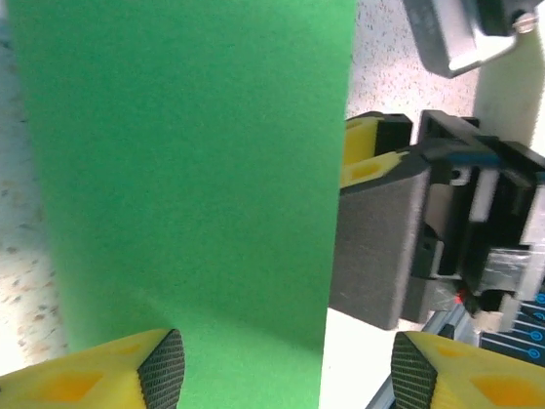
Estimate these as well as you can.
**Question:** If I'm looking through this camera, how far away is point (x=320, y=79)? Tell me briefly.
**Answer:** Point (x=320, y=79) is at a depth of 7.8 cm.

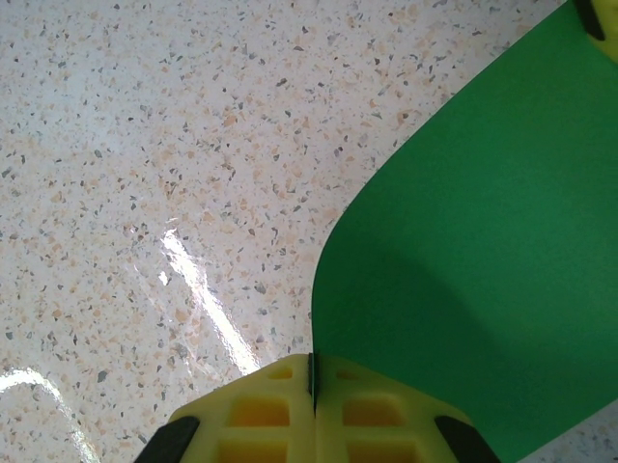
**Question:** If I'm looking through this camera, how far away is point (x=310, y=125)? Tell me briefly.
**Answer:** Point (x=310, y=125) is at a depth of 13.8 cm.

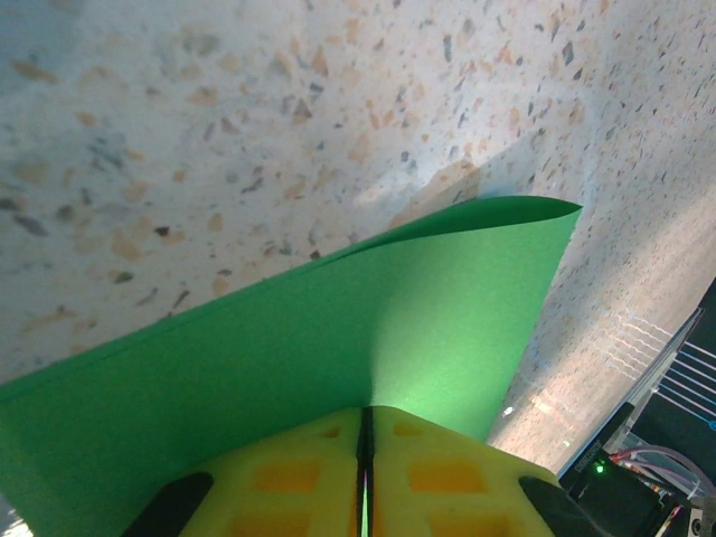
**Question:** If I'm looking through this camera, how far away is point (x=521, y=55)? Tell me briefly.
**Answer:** Point (x=521, y=55) is at a depth of 7.3 cm.

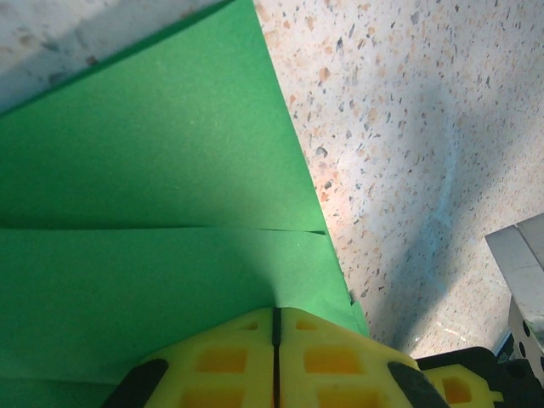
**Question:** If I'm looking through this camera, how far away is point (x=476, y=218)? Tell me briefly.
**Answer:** Point (x=476, y=218) is at a depth of 19.1 cm.

